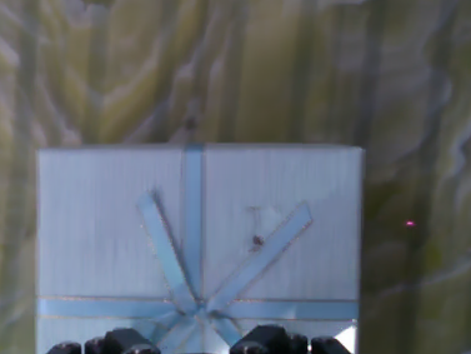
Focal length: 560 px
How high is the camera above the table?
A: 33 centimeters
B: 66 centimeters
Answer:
A
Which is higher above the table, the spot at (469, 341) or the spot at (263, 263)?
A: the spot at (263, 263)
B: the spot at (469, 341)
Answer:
A
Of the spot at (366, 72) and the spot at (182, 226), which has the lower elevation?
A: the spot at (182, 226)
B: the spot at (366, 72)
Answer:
B
